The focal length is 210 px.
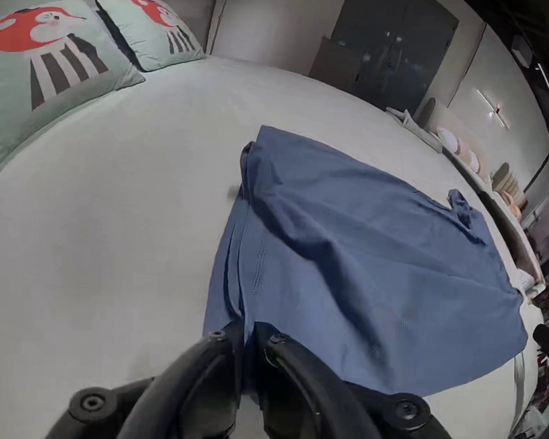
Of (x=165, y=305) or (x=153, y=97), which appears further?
(x=153, y=97)

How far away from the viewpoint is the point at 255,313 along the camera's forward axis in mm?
120

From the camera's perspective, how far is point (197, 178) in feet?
0.609

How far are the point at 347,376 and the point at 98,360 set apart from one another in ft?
0.523

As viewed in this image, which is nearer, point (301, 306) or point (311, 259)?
point (301, 306)

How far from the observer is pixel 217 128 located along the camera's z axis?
0.859 ft

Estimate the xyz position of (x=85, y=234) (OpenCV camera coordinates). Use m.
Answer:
(-0.144, 0.008, 0.115)

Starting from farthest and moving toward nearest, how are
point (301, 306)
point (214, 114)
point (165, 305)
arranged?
point (214, 114)
point (301, 306)
point (165, 305)

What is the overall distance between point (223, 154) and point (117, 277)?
0.167m

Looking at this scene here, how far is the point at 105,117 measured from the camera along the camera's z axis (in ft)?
0.748

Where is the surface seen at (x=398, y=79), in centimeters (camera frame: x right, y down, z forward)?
(163.5, -183.6, 201.8)

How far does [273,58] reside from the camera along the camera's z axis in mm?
1992

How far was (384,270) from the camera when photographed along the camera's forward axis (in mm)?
178

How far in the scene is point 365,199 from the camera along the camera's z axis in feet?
0.774

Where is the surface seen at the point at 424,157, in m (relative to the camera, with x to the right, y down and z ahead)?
(0.537, -0.229, 0.602)

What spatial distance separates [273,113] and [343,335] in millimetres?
362

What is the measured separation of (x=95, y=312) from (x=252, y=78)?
0.694 meters

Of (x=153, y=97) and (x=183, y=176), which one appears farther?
(x=153, y=97)

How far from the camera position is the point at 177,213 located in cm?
15.4

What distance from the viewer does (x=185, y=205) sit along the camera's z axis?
16.2 centimetres

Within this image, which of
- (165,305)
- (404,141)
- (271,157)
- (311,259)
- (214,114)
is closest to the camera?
(165,305)

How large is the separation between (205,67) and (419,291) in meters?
0.826
